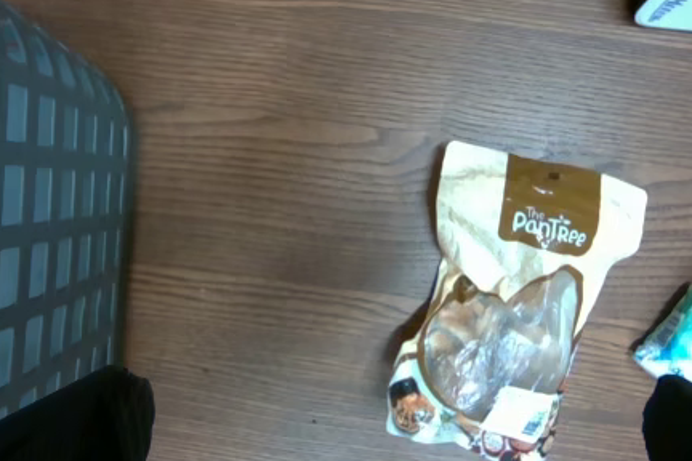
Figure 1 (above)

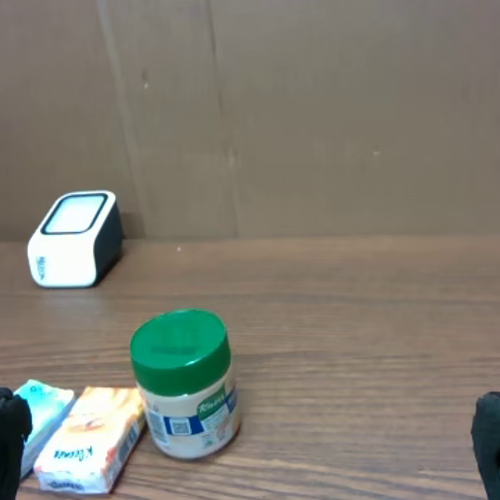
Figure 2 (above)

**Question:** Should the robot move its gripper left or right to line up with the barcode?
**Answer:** Left.

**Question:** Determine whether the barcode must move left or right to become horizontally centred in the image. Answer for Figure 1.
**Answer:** Left.

